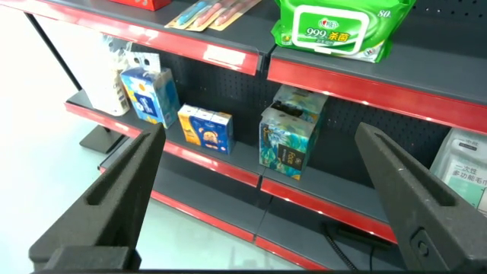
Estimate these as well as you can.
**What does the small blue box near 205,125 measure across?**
around 16.3 centimeters

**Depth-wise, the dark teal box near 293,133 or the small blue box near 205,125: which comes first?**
the dark teal box

